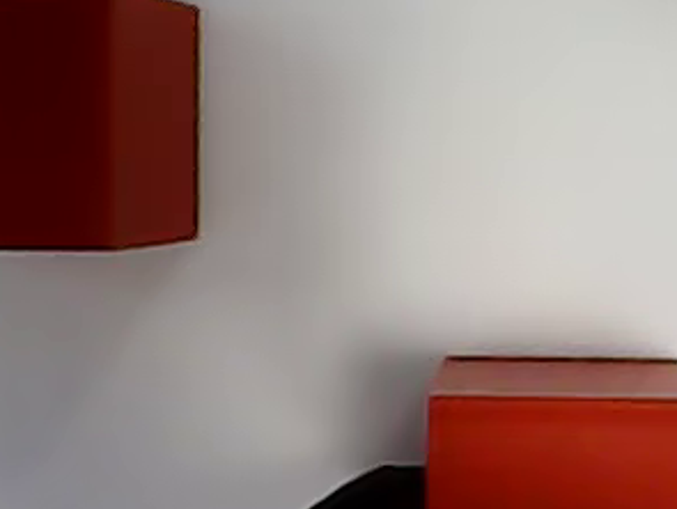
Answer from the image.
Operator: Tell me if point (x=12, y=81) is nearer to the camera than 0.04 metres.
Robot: No.
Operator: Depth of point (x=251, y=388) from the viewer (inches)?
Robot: 4.7 inches.
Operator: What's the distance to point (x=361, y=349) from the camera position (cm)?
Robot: 11.7 centimetres.
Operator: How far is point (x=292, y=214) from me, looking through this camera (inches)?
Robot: 4.6 inches.
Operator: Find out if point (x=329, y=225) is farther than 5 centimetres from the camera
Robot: Yes.
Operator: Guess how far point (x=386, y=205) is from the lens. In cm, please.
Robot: 11.7 centimetres.
